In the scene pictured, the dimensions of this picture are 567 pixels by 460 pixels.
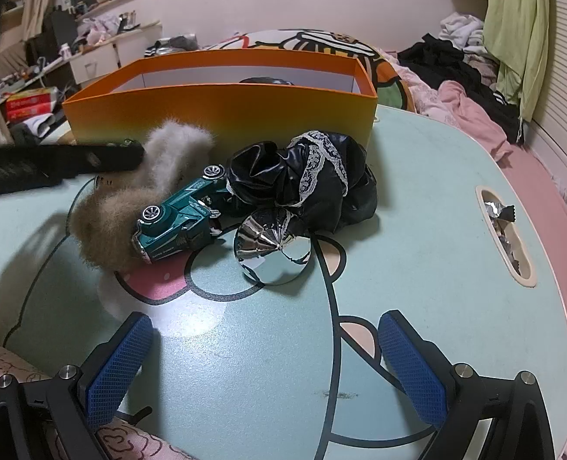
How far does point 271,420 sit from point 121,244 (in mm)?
104

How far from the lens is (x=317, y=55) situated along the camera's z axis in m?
0.217

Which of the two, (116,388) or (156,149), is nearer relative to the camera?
(116,388)

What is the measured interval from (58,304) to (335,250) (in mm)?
166

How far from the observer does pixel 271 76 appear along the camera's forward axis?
0.789 feet

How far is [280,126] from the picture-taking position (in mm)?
150

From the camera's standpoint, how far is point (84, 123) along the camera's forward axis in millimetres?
166

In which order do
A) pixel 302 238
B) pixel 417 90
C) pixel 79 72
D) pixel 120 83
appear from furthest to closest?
1. pixel 79 72
2. pixel 417 90
3. pixel 120 83
4. pixel 302 238

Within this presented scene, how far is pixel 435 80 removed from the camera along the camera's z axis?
29.19 inches

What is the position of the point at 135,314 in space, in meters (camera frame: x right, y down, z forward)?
(-0.062, 0.036, 0.097)

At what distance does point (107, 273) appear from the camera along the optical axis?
0.419 ft

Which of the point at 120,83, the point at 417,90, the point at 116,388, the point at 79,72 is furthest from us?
the point at 79,72

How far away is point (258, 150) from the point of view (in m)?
0.122

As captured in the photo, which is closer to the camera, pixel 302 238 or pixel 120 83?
pixel 302 238

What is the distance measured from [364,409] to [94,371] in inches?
4.03

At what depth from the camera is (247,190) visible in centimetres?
12.6

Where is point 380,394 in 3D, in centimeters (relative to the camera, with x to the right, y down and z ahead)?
(4.3, 7.0, 9.3)

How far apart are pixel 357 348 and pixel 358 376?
0.013 m

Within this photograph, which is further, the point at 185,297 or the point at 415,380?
the point at 185,297

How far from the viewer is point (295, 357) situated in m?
0.105

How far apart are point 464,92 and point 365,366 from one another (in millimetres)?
876

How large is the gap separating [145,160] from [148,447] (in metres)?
0.150

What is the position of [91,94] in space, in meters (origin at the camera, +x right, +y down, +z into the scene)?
(-0.175, -0.129, 0.177)
